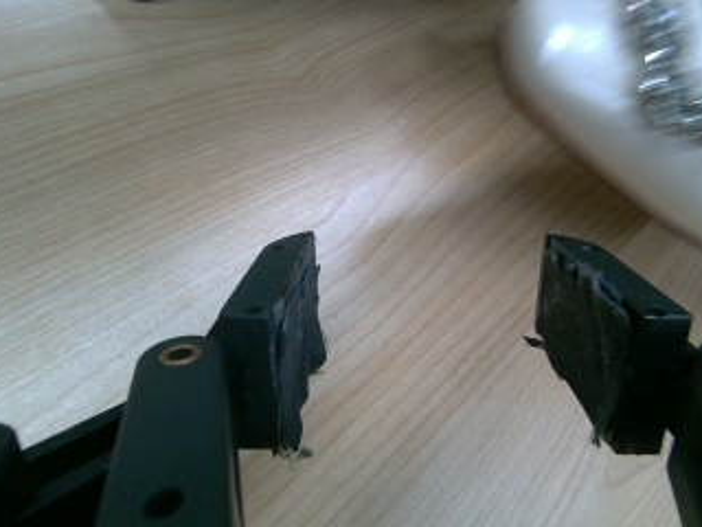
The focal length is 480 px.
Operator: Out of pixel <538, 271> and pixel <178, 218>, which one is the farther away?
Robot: Pixel <538, 271>.
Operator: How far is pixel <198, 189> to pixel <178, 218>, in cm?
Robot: 1.1 cm.
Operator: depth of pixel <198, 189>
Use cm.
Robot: 14.9 cm.
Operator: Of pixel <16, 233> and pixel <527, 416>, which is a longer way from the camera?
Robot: Pixel <527, 416>.
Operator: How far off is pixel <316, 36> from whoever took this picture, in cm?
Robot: 18.6 cm.
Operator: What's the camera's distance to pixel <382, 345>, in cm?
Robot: 14.7 cm.
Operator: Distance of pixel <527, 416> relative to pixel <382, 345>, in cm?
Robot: 5.4 cm.
